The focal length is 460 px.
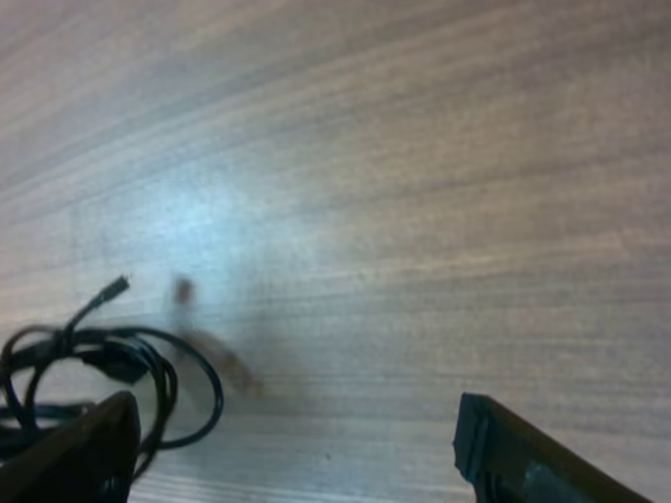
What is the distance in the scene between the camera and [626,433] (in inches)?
9.07

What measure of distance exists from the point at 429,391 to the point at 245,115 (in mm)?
226

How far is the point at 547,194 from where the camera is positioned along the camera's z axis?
251mm

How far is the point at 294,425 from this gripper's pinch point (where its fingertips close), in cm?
21.8

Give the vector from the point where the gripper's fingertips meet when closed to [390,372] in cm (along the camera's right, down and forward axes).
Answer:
(3.9, 3.8, 18.1)

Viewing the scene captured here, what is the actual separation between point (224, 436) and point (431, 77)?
0.28 m

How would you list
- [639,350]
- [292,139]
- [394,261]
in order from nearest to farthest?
[639,350] < [394,261] < [292,139]

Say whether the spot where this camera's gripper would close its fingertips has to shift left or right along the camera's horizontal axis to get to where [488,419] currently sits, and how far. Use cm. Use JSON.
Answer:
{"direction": "right", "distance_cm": 3.5}

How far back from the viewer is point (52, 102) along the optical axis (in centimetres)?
41.3

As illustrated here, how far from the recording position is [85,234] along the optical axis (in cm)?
38.3

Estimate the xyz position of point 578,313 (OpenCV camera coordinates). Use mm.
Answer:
(125, 32, 242)

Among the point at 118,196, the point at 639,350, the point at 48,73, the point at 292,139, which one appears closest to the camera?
the point at 639,350

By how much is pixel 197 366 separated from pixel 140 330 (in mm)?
61

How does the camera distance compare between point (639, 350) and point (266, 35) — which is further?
point (266, 35)

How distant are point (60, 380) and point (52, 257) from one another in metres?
0.11

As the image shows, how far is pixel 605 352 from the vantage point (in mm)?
236

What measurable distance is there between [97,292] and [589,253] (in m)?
0.36

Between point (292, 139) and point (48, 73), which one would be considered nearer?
point (292, 139)

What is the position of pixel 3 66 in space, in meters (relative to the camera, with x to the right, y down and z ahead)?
(-0.349, -0.195, 0.448)

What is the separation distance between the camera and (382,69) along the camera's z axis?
29.1 centimetres

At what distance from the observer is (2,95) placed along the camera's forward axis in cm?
44.5

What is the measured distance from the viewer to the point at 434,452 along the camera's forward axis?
10.35 inches

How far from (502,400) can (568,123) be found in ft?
0.50

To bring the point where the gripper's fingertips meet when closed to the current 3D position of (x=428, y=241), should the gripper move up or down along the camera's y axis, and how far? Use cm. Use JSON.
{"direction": "up", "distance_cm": 4.1}

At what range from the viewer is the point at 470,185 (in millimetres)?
266

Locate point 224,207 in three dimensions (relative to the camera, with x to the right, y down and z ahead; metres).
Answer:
(-0.082, -0.032, 0.329)

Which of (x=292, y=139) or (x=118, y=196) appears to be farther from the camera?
(x=118, y=196)
